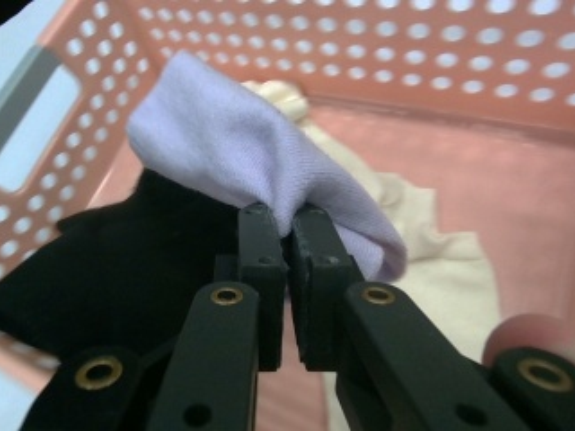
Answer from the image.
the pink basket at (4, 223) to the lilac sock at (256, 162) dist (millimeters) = 171
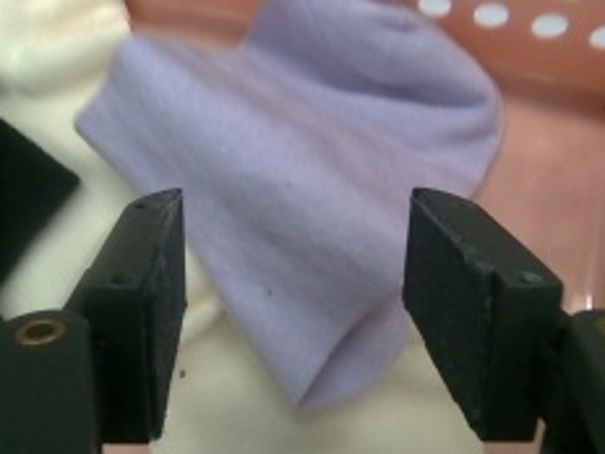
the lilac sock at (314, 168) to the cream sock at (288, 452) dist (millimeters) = 70
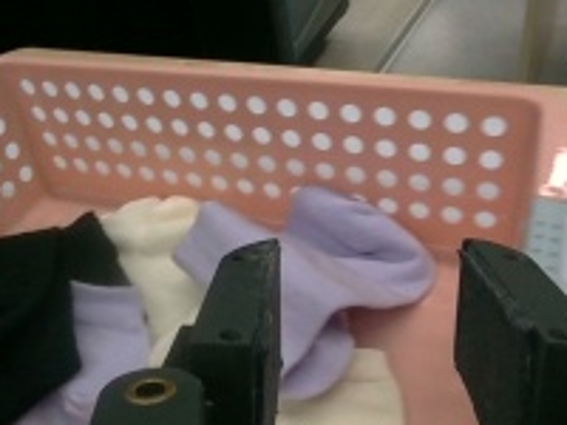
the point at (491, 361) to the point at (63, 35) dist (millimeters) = 1421
